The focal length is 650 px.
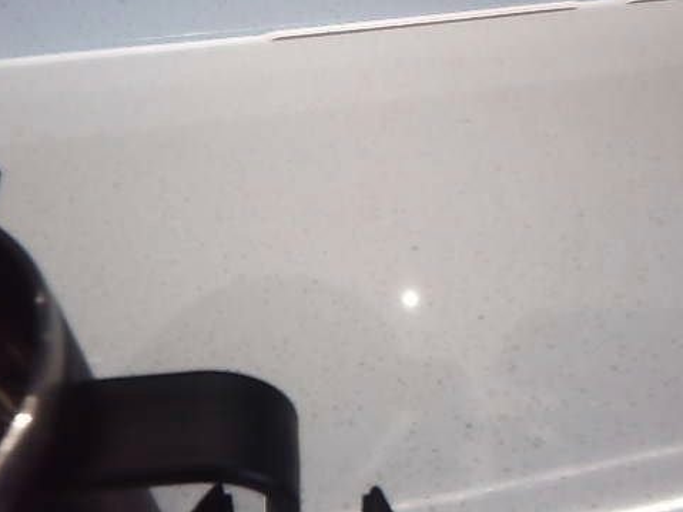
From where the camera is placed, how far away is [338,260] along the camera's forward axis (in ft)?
0.854

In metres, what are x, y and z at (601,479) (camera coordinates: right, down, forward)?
(0.077, 0.066, 0.190)

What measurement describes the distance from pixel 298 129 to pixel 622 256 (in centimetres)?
16.4

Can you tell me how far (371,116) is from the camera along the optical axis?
0.334 m

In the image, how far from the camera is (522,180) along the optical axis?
0.961 feet

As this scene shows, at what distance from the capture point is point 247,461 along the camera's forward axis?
94mm

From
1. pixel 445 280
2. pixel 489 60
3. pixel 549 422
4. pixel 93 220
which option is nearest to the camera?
pixel 549 422

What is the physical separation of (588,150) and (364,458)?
0.631 feet

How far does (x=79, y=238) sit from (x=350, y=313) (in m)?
0.120

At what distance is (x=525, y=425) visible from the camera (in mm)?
204

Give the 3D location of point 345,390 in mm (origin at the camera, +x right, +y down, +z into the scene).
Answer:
(1, 45, 216)

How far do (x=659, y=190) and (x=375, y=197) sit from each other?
0.412 feet

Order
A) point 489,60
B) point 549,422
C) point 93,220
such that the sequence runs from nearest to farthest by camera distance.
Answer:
point 549,422 < point 93,220 < point 489,60

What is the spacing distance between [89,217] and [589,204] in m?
0.216

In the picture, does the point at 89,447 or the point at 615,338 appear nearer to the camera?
the point at 89,447

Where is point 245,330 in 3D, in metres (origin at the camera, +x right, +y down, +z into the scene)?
(-0.035, 0.027, 0.236)

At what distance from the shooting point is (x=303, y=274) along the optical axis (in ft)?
0.837

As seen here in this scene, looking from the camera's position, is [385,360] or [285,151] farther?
[285,151]

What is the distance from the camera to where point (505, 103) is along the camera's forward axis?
33.9cm

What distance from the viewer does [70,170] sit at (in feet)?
1.012

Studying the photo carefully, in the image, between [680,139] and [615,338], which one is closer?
[615,338]

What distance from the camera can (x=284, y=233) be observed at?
0.273m

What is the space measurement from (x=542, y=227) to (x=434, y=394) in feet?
0.318
